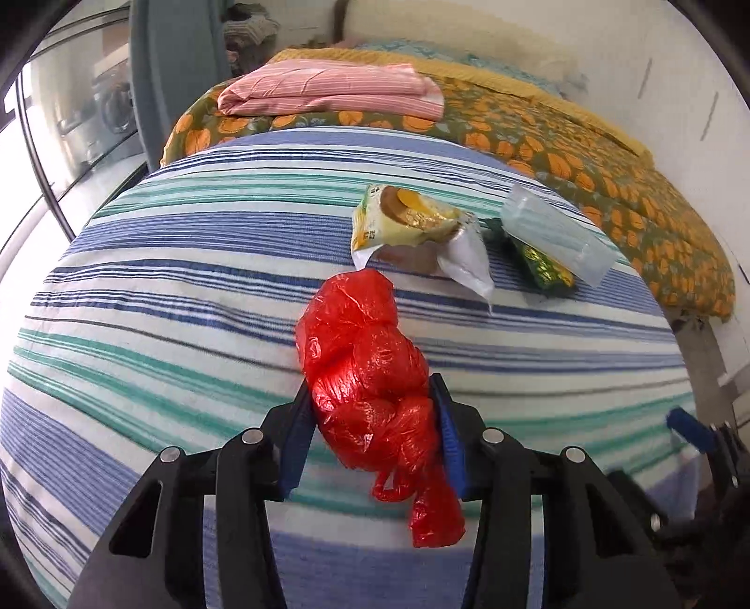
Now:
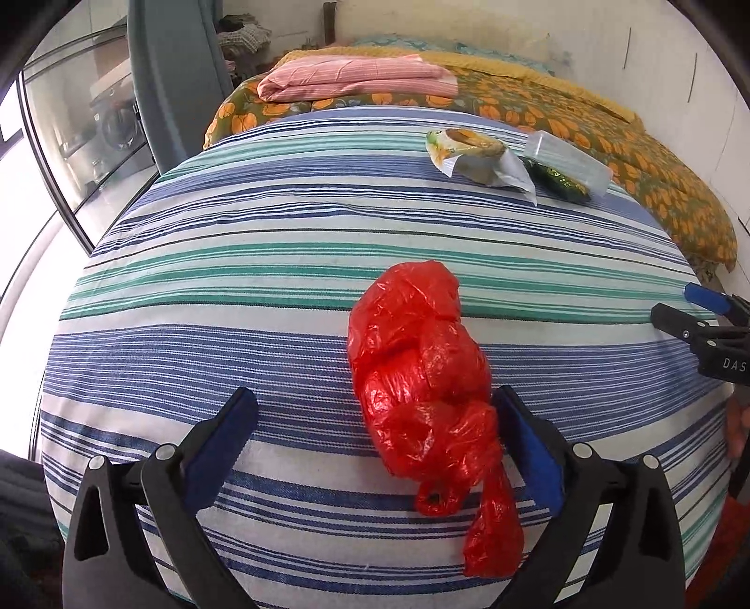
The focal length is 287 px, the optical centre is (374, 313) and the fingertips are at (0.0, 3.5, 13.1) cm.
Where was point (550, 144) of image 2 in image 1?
[536, 207]
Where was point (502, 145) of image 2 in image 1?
[456, 221]
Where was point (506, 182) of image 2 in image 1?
[453, 278]
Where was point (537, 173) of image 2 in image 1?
[510, 251]
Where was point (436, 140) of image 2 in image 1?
[366, 205]
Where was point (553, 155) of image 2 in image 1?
[537, 225]
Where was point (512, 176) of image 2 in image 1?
[464, 268]
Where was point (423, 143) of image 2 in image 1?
[362, 197]
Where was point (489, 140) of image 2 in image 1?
[438, 213]
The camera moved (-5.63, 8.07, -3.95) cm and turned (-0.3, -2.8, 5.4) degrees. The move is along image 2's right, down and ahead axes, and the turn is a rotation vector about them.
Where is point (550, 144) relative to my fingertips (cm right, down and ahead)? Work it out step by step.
Same point in image 1: (536, 207)
Lens distortion: too large to triangulate
Depth by eye ~ 19.7 cm
Right of the camera ~ 16.6 cm
Down from the camera ~ -16.0 cm
From the fingertips = (right, down, depth) - fingertips = (16.6, -16.0, 19.7) - (0.0, 3.5, 13.1) = (16.6, -19.5, 6.6) cm
Between the fingers? no
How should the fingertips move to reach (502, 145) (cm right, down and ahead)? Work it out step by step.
Same point in image 1: (456, 221)
Lens distortion: too large to triangulate
Depth by eye ~ 19.0 cm
Right of the camera ~ 10.5 cm
Down from the camera ~ -13.8 cm
From the fingertips = (right, down, depth) - fingertips = (10.5, -13.8, 19.0) - (0.0, 3.5, 13.1) = (10.5, -17.3, 5.9) cm
Between the fingers? no
